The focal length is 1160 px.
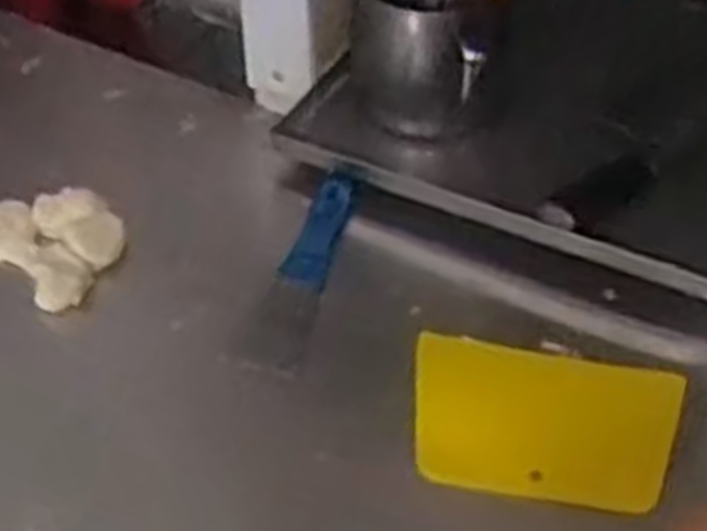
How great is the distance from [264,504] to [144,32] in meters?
0.830

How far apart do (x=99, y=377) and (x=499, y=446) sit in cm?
24.9

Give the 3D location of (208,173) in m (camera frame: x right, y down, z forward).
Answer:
(-0.106, -0.067, 0.862)

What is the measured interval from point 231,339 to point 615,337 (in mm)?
248

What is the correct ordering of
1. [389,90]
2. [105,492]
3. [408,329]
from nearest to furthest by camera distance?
1. [105,492]
2. [408,329]
3. [389,90]

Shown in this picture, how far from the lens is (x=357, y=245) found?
2.623 ft

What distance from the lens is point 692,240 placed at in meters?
0.887

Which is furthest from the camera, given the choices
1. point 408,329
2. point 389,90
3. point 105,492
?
point 389,90

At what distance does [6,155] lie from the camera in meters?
0.877

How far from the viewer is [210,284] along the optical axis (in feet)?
2.551

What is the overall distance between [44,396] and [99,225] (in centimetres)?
13.6

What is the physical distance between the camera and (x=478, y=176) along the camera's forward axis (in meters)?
0.883

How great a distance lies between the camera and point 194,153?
0.869 metres

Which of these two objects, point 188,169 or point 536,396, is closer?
point 536,396

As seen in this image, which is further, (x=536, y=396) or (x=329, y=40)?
(x=329, y=40)

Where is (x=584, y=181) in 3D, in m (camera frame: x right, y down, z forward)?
(0.175, -0.064, 0.872)

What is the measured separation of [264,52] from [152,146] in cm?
11.0

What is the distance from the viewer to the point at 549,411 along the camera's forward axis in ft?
2.243

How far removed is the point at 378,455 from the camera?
671 millimetres

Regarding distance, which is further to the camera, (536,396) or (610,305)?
(610,305)

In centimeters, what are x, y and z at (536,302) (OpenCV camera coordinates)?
(12.3, 2.5, 77.5)

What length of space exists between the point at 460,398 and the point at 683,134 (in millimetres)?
277

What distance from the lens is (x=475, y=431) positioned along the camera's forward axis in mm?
676
